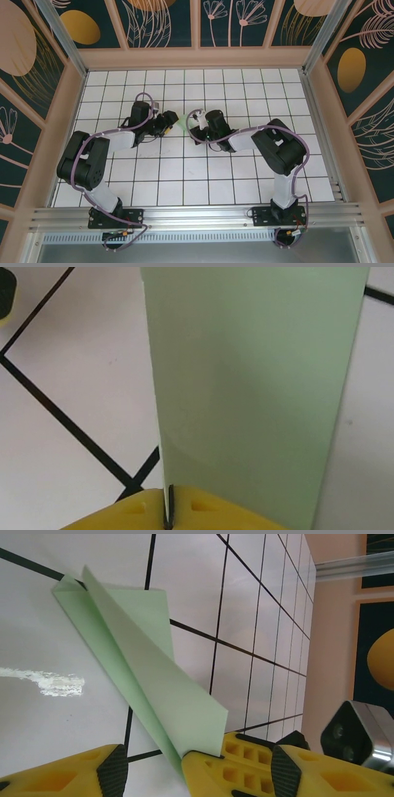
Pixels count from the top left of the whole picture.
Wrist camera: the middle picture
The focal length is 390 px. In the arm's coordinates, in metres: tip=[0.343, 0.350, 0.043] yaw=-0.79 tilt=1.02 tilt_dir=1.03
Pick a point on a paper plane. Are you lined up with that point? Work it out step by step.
Paper plane: pixel (260, 353)
Where the gripper would land if it went straight down: (207, 525)
Error right in the image ≈ 0.024 m
Error up in the image ≈ 0.054 m
Image right, in the arm's axes = (cos(yaw), sin(yaw)) = (cos(-0.79), sin(-0.79)) = (0.704, -0.710)
Image up, in the arm's axes = (-sin(yaw), cos(yaw)) = (0.710, 0.704)
Move = error right × image right + error up × image up = 0.024 × (0.704, -0.710) + 0.054 × (0.710, 0.704) = (0.055, 0.021) m
Target = tip + move = (0.343, 0.350) + (0.055, 0.021) = (0.398, 0.371) m
Length of the move = √(0.055² + 0.021²) = 0.059 m
Lined up (within 0.02 m)? 0.059 ≥ 0.02, so no
